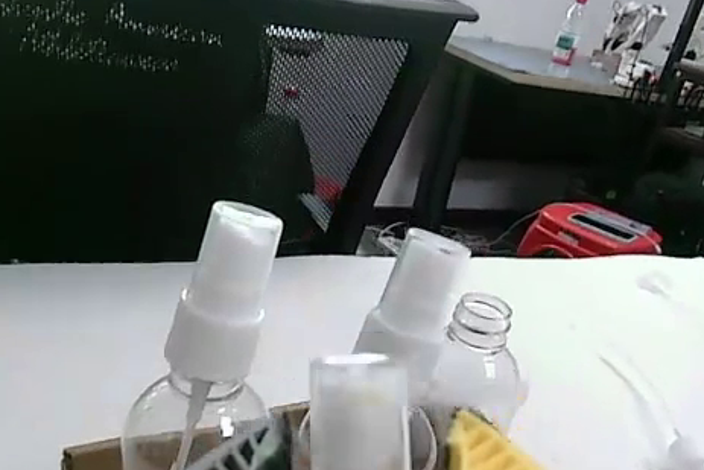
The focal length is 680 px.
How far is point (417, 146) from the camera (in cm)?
208.9
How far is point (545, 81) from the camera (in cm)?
167.6
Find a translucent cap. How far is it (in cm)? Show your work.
Position in the image: (415, 303)
Edges: (406, 331), (439, 237)
Span in pixels = sqrt((439 - 406)^2 + (331 - 237)^2) = 100 px
Physical span ≈ 2.7 cm
Depth = focal length * physical span / span in pixels = 680 * 2.7 / 100 = 18.4 cm
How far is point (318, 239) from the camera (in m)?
0.680
